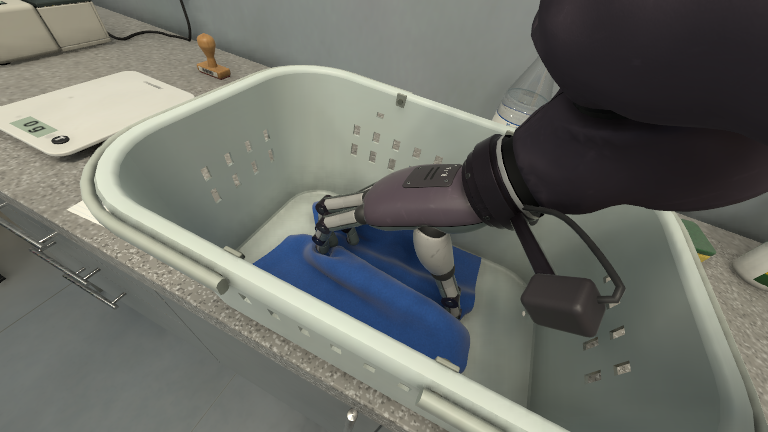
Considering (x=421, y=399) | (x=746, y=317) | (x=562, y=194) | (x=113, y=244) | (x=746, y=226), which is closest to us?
(x=421, y=399)

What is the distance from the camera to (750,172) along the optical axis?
0.371 ft

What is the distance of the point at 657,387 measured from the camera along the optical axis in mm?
161

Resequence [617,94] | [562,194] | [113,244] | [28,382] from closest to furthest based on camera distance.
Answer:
[617,94] < [562,194] < [113,244] < [28,382]

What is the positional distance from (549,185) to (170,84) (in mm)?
692

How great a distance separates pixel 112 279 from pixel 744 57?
1.033m

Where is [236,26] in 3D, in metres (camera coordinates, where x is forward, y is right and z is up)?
(0.658, -0.338, 0.434)

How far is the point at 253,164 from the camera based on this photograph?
436 millimetres

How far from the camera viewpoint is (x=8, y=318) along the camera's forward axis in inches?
41.20

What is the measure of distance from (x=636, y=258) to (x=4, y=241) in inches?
82.58

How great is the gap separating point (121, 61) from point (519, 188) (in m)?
0.814

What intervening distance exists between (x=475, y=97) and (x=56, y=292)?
1.659 metres

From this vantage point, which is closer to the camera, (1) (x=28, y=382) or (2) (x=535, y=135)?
(2) (x=535, y=135)

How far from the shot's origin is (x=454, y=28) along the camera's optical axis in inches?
19.02

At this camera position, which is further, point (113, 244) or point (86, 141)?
point (86, 141)

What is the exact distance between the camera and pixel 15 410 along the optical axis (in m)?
0.883

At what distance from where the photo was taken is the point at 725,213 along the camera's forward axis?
19.18 inches

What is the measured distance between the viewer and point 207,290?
0.295 metres

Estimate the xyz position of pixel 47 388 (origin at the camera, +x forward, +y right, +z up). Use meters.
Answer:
(0.929, -1.088, -0.558)

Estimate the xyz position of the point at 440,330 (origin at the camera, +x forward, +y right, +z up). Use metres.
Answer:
(0.265, 0.052, -0.106)

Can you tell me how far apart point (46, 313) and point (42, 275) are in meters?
0.197

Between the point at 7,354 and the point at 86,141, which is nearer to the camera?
the point at 86,141

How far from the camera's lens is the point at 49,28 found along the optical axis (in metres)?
0.549
